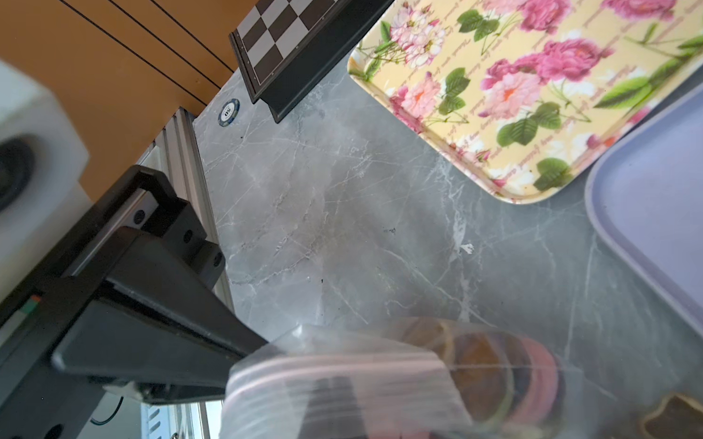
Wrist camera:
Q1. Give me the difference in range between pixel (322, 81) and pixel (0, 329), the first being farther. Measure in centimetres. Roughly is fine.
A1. 25 cm

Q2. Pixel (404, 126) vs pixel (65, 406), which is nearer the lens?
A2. pixel (65, 406)

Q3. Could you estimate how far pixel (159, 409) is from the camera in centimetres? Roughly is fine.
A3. 31 cm

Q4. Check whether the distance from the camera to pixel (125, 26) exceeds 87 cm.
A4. nope

